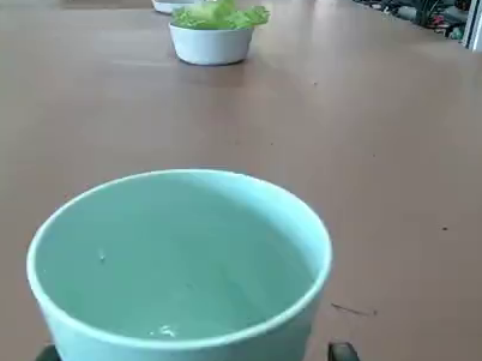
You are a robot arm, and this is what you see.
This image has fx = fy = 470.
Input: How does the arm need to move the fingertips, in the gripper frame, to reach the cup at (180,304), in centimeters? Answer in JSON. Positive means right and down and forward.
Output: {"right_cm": -0.9, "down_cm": -1.1, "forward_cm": 1.2}
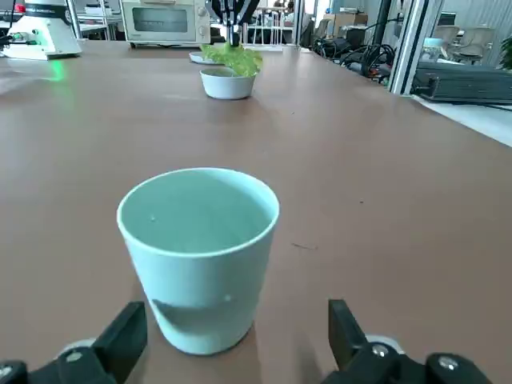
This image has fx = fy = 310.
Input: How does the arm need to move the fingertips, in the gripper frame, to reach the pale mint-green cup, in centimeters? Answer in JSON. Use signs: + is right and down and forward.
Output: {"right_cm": -1.4, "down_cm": -3.3, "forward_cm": -3.3}
